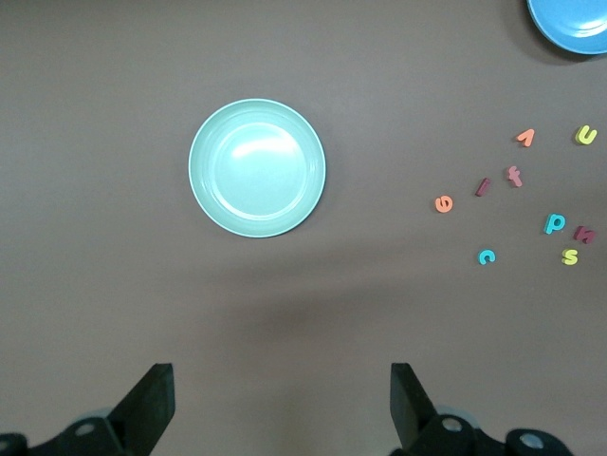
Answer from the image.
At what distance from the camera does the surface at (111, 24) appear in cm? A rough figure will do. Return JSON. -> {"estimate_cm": 52}
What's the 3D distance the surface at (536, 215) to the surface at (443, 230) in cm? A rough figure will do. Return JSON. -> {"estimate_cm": 15}
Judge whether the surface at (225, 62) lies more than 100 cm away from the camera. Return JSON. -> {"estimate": false}
